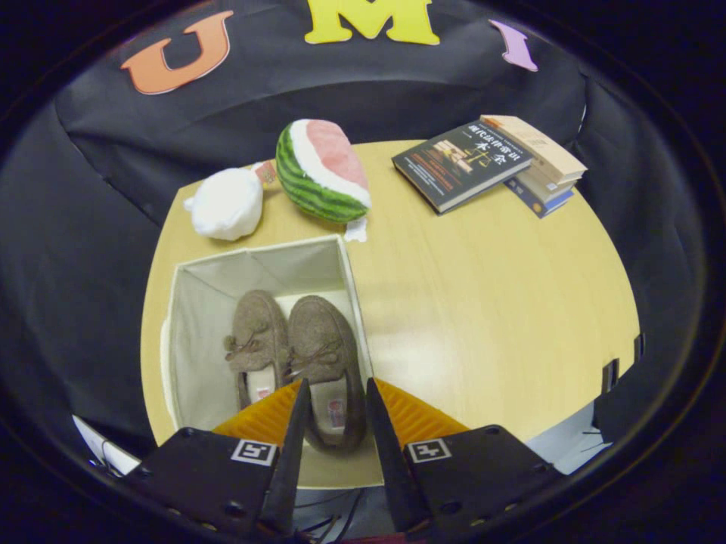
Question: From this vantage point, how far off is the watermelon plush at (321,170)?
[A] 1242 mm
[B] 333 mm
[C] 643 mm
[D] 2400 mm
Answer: B

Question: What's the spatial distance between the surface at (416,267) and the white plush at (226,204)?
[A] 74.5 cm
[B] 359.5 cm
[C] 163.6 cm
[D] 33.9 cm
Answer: D

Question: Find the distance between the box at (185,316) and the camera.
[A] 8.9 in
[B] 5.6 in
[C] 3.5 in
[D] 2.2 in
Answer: A

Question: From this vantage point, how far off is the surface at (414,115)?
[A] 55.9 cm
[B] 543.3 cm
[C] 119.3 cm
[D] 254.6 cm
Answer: A

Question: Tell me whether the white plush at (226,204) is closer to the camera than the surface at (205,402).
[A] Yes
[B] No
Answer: B

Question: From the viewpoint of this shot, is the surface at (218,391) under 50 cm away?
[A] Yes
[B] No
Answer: A

